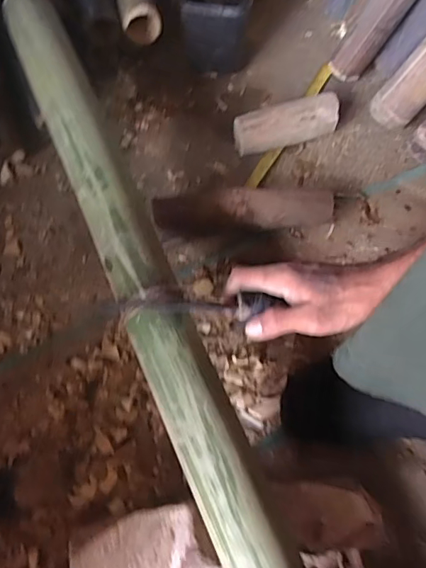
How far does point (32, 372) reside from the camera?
624 millimetres

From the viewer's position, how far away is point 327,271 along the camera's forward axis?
45.8 centimetres

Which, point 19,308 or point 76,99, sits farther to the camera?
point 19,308

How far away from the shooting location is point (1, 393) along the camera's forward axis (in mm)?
608

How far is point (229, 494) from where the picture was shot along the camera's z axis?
17.14 inches

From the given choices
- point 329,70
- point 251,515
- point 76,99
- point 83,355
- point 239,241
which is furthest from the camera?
point 329,70

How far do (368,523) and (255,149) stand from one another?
0.525 m

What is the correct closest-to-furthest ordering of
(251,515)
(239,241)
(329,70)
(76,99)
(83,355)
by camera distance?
(251,515)
(76,99)
(83,355)
(239,241)
(329,70)

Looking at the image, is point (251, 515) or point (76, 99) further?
point (76, 99)

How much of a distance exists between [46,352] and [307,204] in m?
0.409

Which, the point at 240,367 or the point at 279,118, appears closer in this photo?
the point at 240,367

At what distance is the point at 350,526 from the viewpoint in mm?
499

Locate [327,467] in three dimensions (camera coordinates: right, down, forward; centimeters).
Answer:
(13.4, 21.6, 56.7)

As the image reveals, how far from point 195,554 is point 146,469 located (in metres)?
0.119

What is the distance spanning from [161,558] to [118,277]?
303 millimetres

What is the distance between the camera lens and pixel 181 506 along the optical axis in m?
0.517

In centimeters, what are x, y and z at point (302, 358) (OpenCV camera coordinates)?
(11.6, 9.7, 63.5)

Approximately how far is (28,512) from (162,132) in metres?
0.583

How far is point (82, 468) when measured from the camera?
0.574 metres

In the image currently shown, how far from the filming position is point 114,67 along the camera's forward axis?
0.812 metres

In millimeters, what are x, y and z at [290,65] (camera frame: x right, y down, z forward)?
(131, -369, 849)

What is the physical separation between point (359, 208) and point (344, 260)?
8.6cm

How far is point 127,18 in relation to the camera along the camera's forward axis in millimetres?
746
